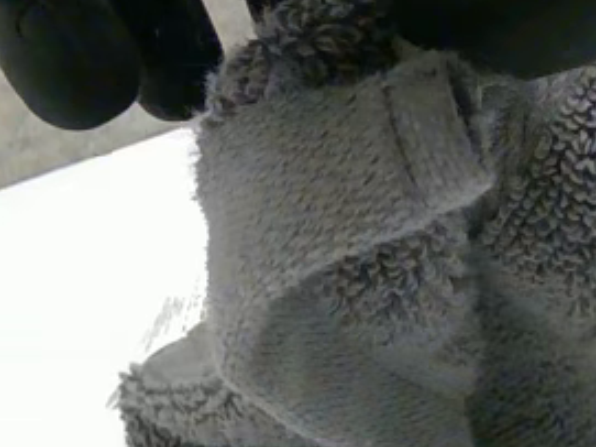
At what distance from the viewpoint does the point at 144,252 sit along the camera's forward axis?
0.467 metres

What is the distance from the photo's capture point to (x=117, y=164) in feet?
2.155

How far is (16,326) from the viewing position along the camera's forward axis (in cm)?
41.2

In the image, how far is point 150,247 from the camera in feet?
1.549

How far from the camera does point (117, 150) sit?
2.281ft

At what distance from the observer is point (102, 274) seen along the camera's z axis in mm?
450

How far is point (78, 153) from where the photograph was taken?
69.3 centimetres

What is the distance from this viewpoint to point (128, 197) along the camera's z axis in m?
0.570
